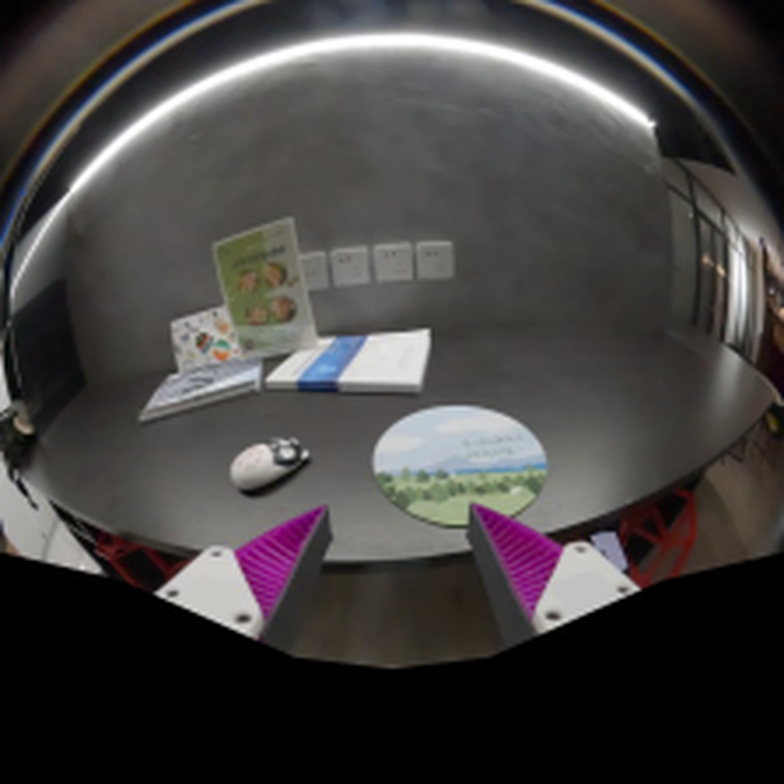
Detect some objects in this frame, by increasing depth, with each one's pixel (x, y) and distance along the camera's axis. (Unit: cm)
white computer mouse: [274, 460], 34.4 cm
round landscape mouse pad: [435, 463], 35.6 cm
white booklet: [383, 362], 58.7 cm
white booklet: [208, 383], 60.2 cm
white wall socket: [313, 267], 68.8 cm
white wall socket: [351, 267], 69.6 cm
white wall socket: [435, 260], 69.6 cm
white wall socket: [393, 264], 69.7 cm
white patterned card: [204, 337], 70.7 cm

